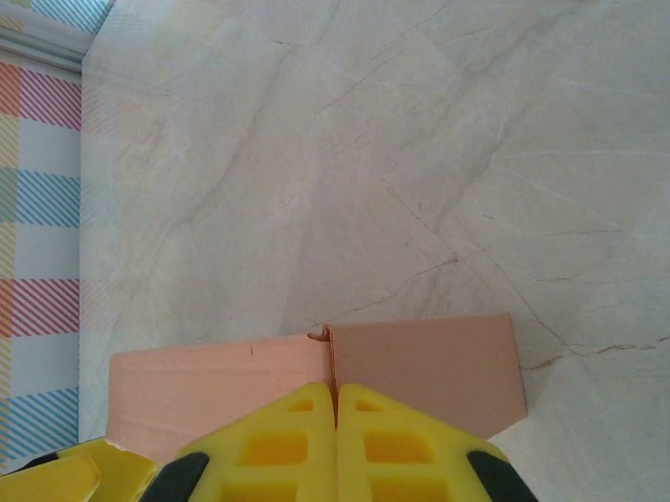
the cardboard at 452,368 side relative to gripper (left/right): right
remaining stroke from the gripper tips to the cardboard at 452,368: 2.9 cm
